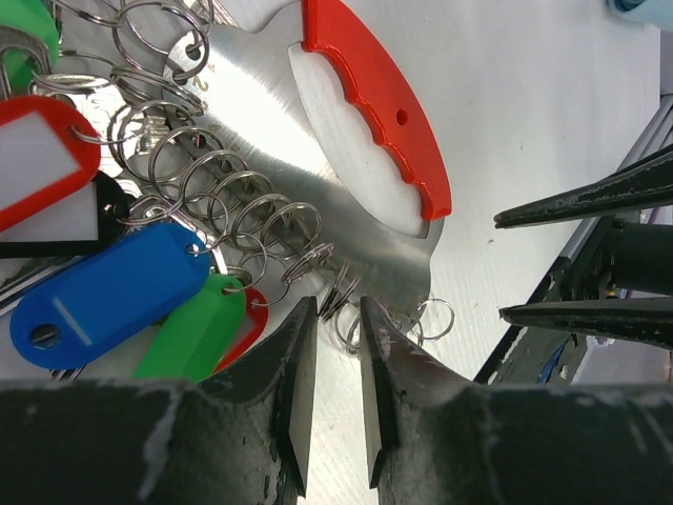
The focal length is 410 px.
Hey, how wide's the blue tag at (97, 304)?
approximately 0.9 inches
